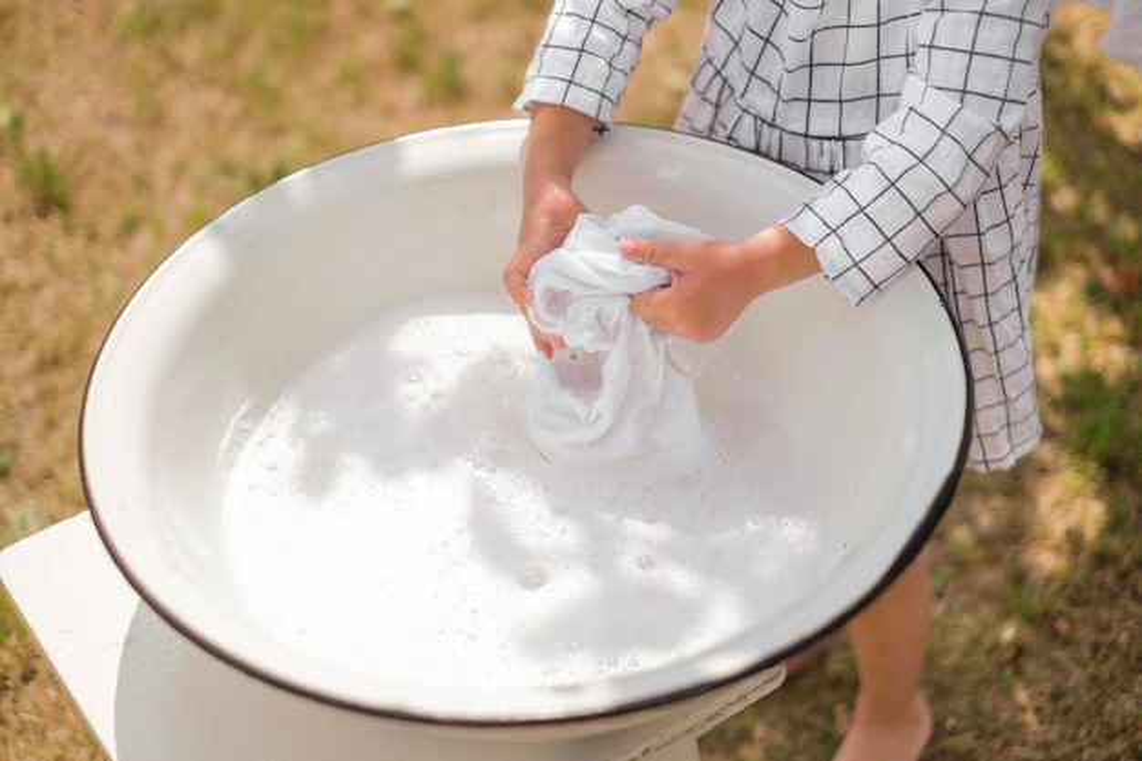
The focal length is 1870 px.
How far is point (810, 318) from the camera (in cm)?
129.4
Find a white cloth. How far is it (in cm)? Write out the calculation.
Location: (610, 354)
Endpoints: (591, 214), (624, 468)
Size in pixels = √((624 − 591)² + (468 − 214)²) = 256 px
Real size ≈ 17.2 cm
Depth = focal length × real size ÷ size in pixels = 1870 × 17.2 ÷ 256 = 125.6 cm
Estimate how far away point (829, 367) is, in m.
1.280
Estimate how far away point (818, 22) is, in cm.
127.1
